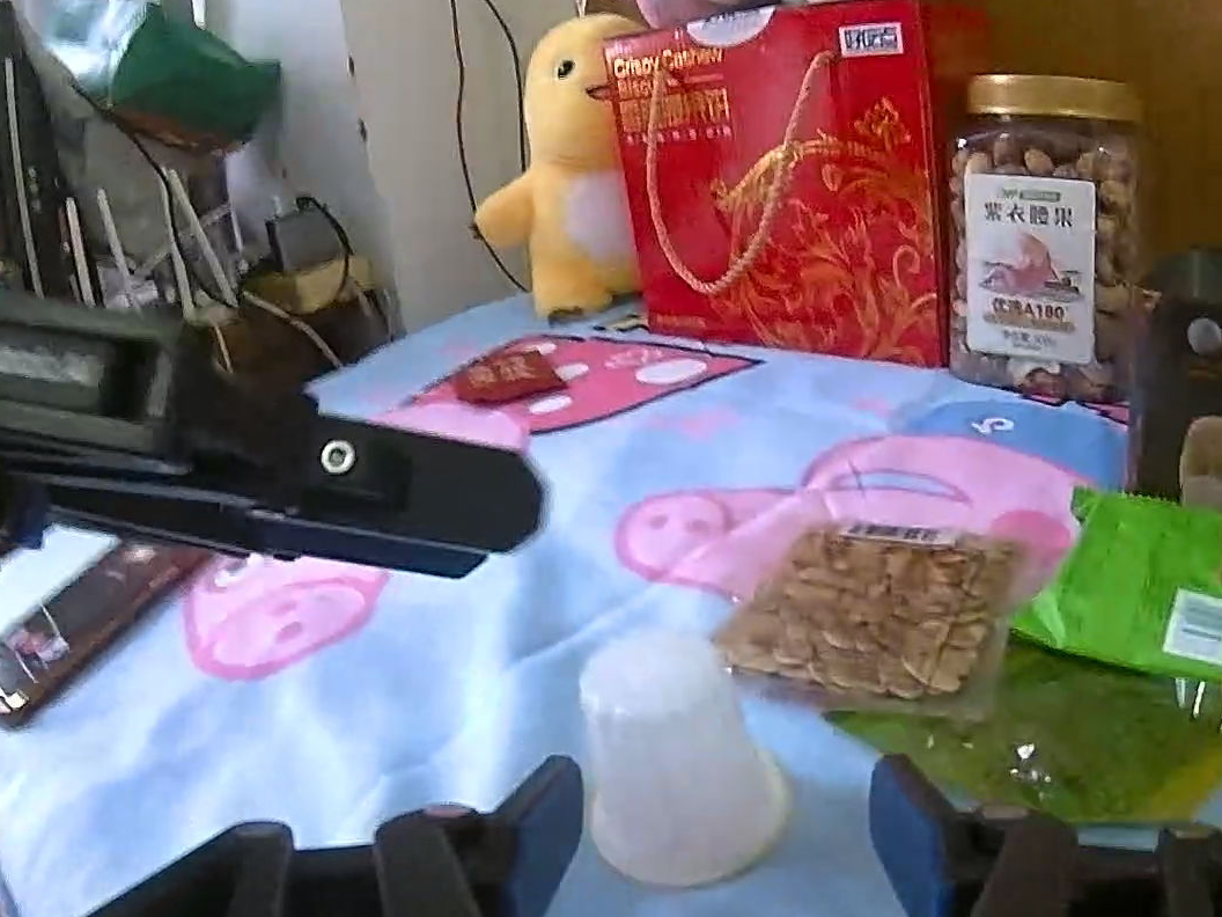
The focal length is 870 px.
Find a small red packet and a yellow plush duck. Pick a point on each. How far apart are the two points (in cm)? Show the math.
Small red packet: at (509, 378), depth: about 47.5 cm
Yellow plush duck: at (567, 163), depth: about 53.1 cm
Gap across the image: about 16.4 cm
Depth gap = 53.1 - 47.5 = 5.6 cm
Distance = sqrt(gap across the image^2 + depth gap^2) = sqrt(16.4^2 + 5.6^2) = 17.3 cm
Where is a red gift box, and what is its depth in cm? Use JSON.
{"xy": [793, 186], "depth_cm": 42.9}
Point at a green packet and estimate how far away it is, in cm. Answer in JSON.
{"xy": [1151, 580], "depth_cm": 21.5}
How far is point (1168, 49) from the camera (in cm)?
37.4
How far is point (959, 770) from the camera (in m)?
0.176
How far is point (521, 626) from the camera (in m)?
0.260
